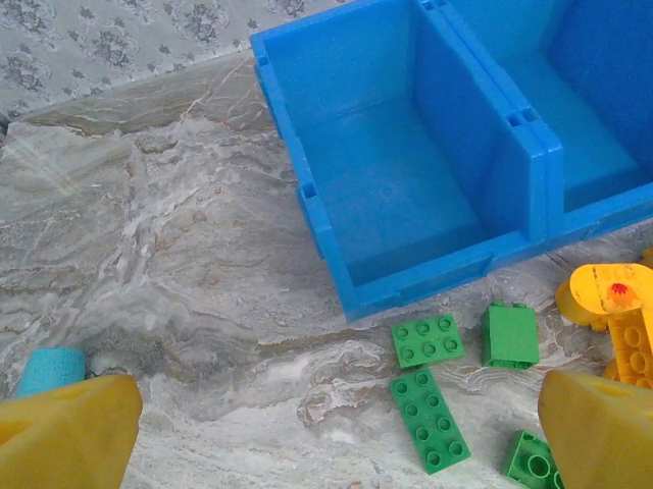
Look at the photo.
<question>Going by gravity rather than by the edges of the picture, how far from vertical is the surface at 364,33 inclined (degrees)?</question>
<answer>~2°.</answer>
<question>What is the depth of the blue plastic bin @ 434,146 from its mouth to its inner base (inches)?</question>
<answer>~4.3in.</answer>
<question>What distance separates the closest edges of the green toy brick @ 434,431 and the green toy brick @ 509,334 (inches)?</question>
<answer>~1.5in.</answer>
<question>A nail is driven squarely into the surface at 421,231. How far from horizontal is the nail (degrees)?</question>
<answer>~89°.</answer>
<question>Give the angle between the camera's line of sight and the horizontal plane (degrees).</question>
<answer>~62°.</answer>
